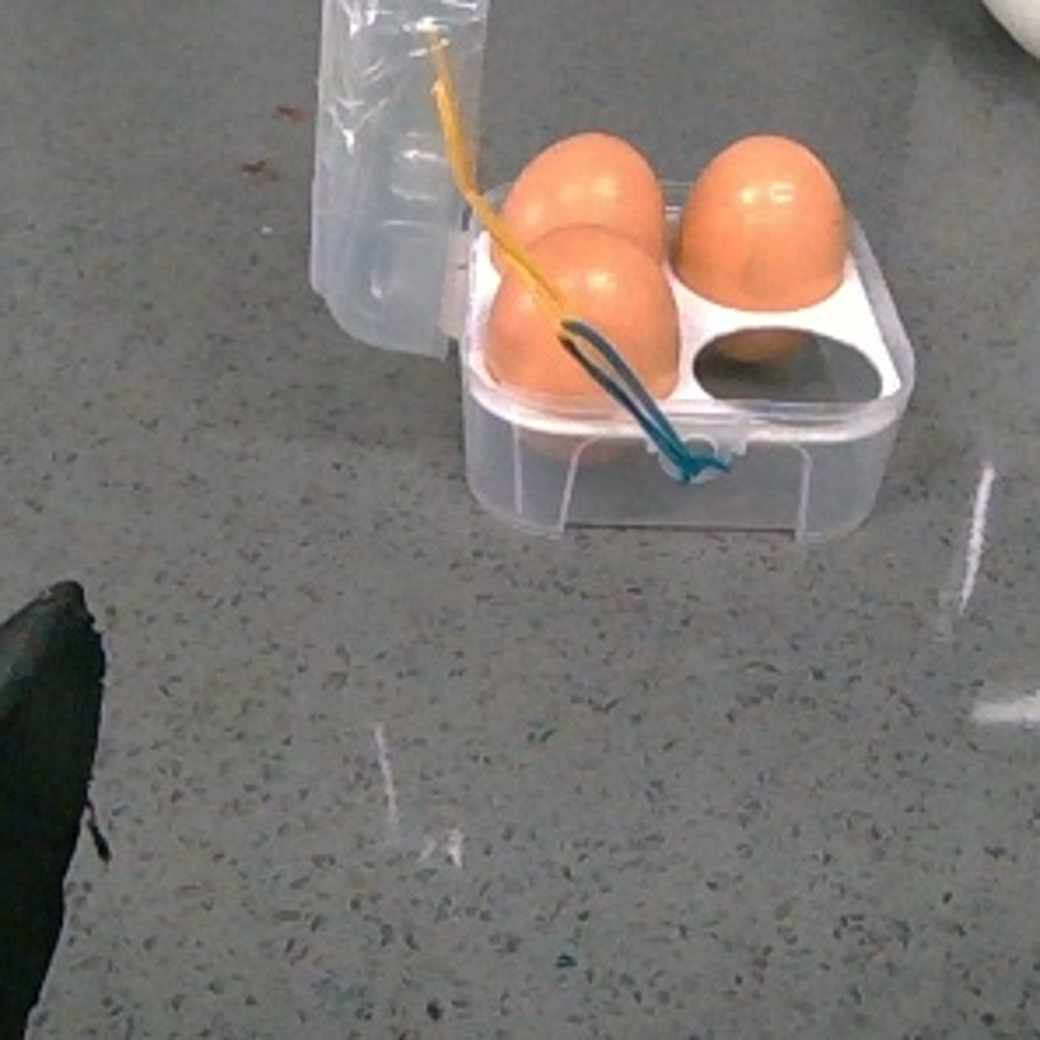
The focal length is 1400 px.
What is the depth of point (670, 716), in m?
0.264
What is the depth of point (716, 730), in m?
0.261
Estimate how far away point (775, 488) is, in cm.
29.9
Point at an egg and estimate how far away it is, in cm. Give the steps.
Location: (590, 180)
Edges: (515, 185), (665, 201)
Size in the image = sqrt((665 - 515)^2 + (201 - 185)^2) = 151 px
Physical size: about 3.5 cm
Distance from the camera = focal length * physical size / size in the image = 1400 * 3.5 / 151 = 32.5 cm
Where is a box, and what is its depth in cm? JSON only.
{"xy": [800, 428], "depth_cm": 28.9}
